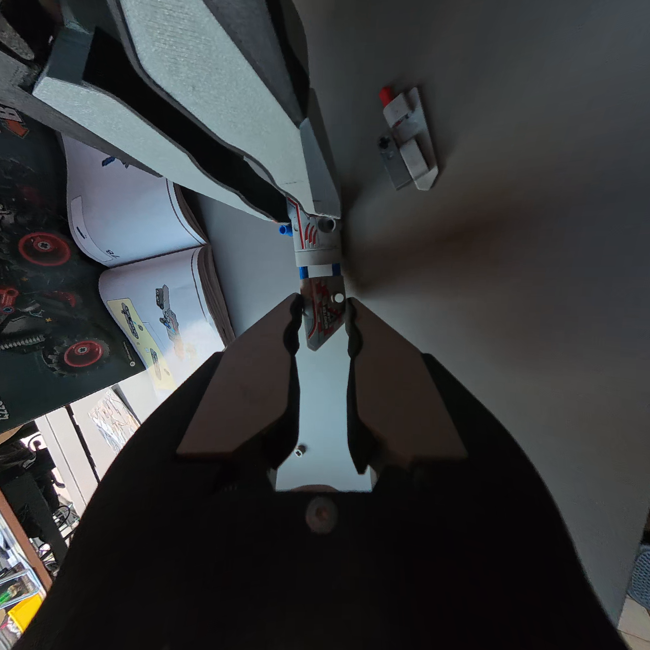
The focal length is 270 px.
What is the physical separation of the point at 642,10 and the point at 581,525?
0.687 ft

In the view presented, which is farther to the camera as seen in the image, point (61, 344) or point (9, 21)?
point (61, 344)

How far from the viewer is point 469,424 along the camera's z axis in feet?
0.231

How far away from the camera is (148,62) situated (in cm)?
6.4

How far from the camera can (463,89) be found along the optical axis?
10.9 cm

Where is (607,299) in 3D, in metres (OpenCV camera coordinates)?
(0.113, -0.010, 0.109)

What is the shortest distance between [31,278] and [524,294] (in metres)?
0.317

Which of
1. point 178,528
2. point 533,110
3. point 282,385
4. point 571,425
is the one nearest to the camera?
point 178,528

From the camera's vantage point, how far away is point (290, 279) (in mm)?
170

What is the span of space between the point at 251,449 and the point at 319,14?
0.584ft

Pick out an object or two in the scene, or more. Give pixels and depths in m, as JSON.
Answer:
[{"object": "open instruction booklet", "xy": [147, 267], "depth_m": 0.208}, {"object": "grey table", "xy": [510, 316], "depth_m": 0.125}]

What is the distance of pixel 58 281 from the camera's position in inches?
8.50

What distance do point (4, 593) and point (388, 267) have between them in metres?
2.366

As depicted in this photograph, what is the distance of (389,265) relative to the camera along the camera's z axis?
0.466ft

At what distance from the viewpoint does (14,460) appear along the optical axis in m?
1.402

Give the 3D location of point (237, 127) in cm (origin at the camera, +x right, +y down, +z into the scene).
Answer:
(-2.5, -5.7, 7.9)

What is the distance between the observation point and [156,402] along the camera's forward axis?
0.285 meters

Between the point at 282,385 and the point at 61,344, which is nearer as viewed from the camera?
the point at 282,385
